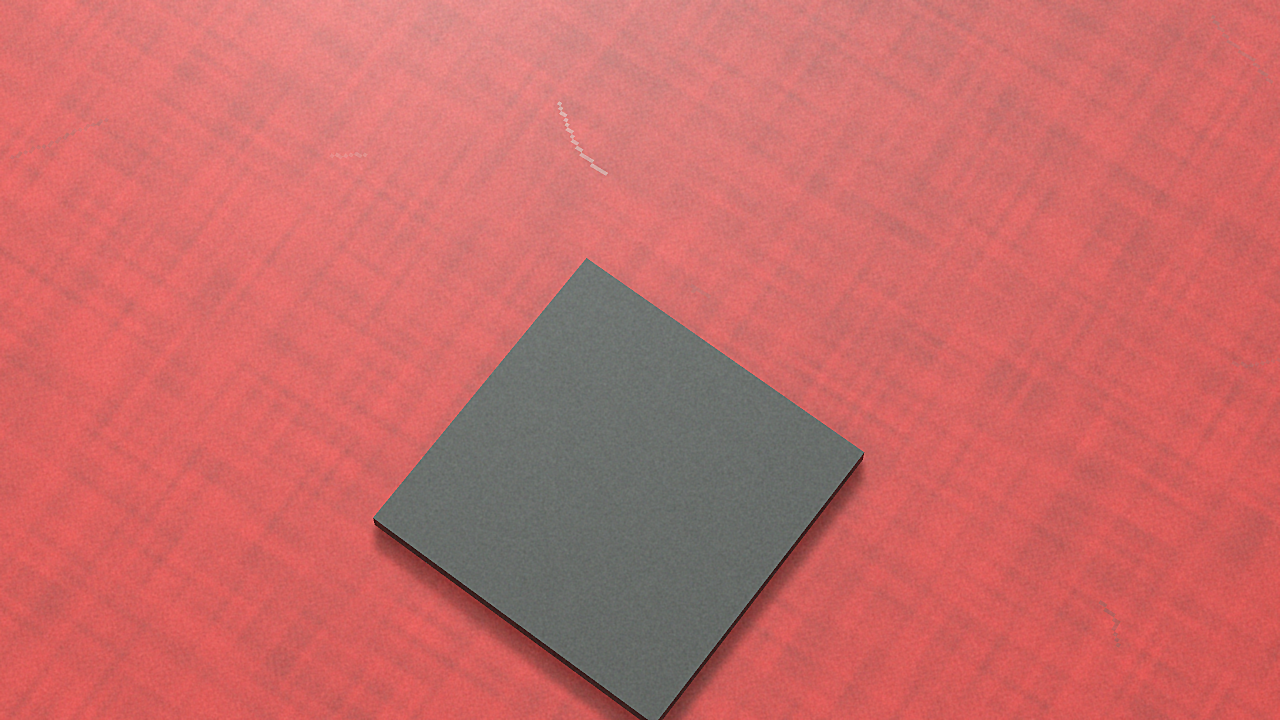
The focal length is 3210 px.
The tile at (619, 491) is how far from the spot at pixel (1121, 268)? Reply in plain English.

A string stretched from the spot at pixel (1121, 268) to the tile at (619, 491) would measure 9.3 cm.

How far off is the tile at (619, 491) from whoever took this picture? Reply in plain English.

The camera depth at the tile at (619, 491) is 52.1 cm.

How far away from the viewer does the spot at pixel (673, 504) sit? Reply in plain English.

The z-distance from the camera to the spot at pixel (673, 504) is 52.0 cm.

what's the real distance the spot at pixel (1267, 506) to the spot at pixel (673, 504)
Reply in plain English.

The 3D distance between the spot at pixel (1267, 506) and the spot at pixel (673, 504) comes to 9.7 cm.

